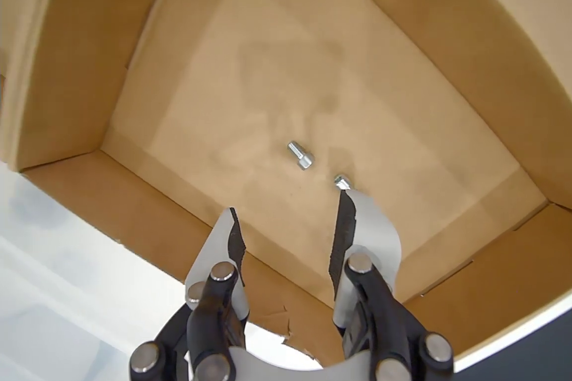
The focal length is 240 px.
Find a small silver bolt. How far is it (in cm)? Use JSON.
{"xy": [305, 158], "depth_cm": 16.9}
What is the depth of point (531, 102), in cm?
10.7
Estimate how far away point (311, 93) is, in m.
0.159
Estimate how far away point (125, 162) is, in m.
0.194
